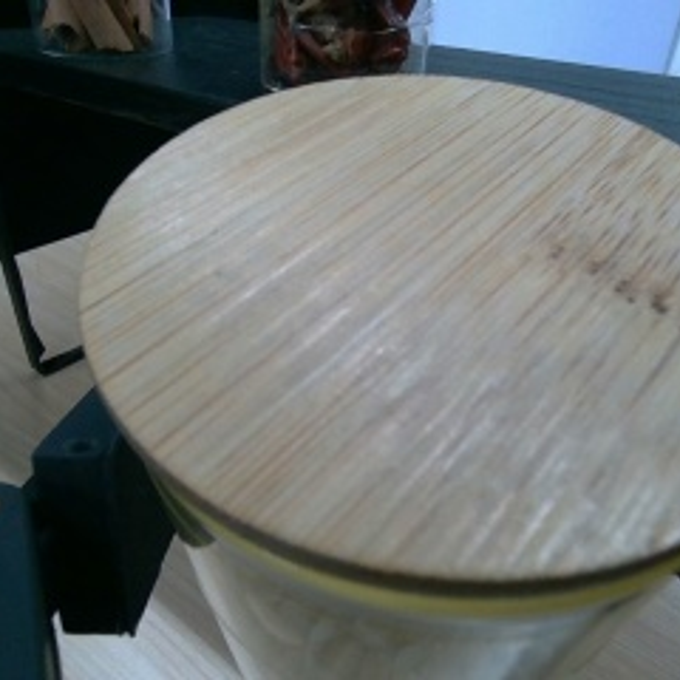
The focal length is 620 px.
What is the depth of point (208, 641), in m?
0.272
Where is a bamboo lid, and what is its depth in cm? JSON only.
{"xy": [451, 324], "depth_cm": 4.6}
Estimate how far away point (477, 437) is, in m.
0.039
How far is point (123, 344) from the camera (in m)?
0.044
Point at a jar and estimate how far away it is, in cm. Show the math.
Pixel: (330, 38)
Edge pixels: (262, 45), (426, 45)
Size in pixels = 426 - 262 = 164 px
True size ≈ 6.0 cm
Distance from the camera = focal length × true size / size in pixels = 620 × 6.0 / 164 = 22.7 cm
